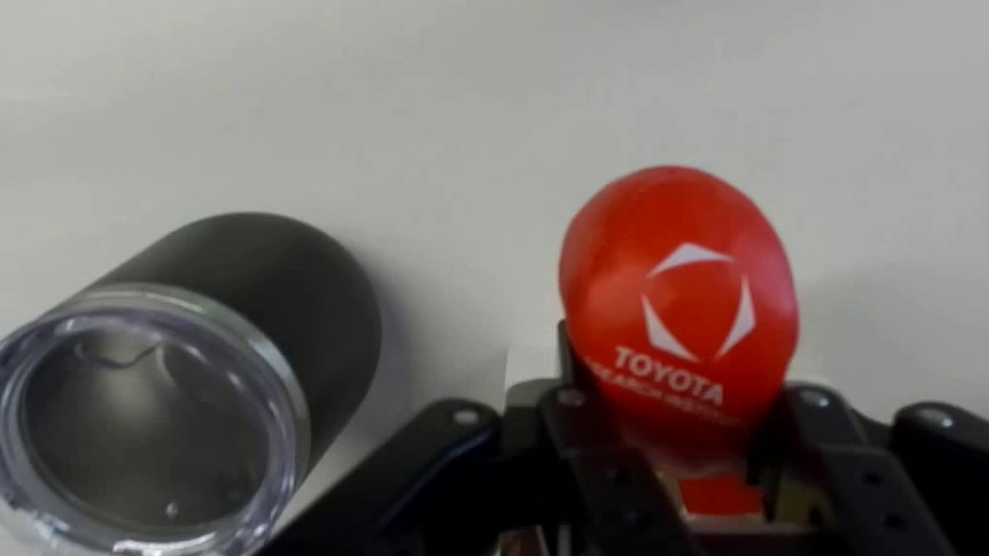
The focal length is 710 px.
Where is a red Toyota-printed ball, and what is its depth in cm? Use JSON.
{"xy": [678, 272], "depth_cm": 12.8}
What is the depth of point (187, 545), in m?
0.189
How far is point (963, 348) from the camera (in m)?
0.290
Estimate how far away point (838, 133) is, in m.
0.265
